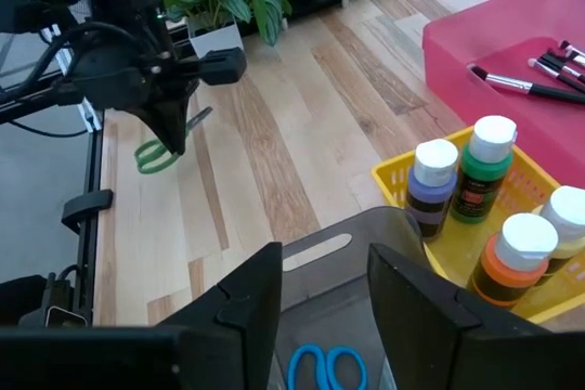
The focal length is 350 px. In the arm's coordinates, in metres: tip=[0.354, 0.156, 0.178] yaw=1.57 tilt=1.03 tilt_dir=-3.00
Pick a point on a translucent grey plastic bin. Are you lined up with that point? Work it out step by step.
Translucent grey plastic bin: pixel (327, 319)
Where the gripper would land if lowered vertically: (363, 375)
Error right in the image: about -0.025 m
Error up in the image: about 0.044 m
Image right, in the arm's axes = (cos(yaw), sin(yaw)) = (cos(1.57), sin(1.57)) = (0.001, 1.000)
Image up, in the arm's axes = (-sin(yaw), cos(yaw)) = (-1.000, 0.001)
Move = error right * image right + error up * image up = -0.025 * (0.001, 1.000) + 0.044 * (-1.000, 0.001) = (-0.044, -0.025) m
Target = tip + move = (0.354, 0.156) + (-0.044, -0.025) = (0.310, 0.131) m
Length of the move = sqrt((-0.044)^2 + (-0.025)^2) = 0.051 m
Lined up (within 0.02 m)? 0.051 >= 0.02, so no
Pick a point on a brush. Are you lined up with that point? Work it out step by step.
Brush: pixel (501, 81)
Where the gripper would land if lowered vertically: (363, 375)
Error right in the image: about 0.184 m
Error up in the image: about 0.288 m
Image right, in the arm's axes = (cos(yaw), sin(yaw)) = (cos(1.57), sin(1.57)) = (0.001, 1.000)
Image up, in the arm's axes = (-sin(yaw), cos(yaw)) = (-1.000, 0.001)
Move = error right * image right + error up * image up = 0.184 * (0.001, 1.000) + 0.288 * (-1.000, 0.001) = (-0.288, 0.184) m
Target = tip + move = (0.354, 0.156) + (-0.288, 0.184) = (0.066, 0.340) m
Length of the move = sqrt((-0.288)^2 + 0.184^2) = 0.342 m
Lined up (within 0.02 m)? 0.342 >= 0.02, so no
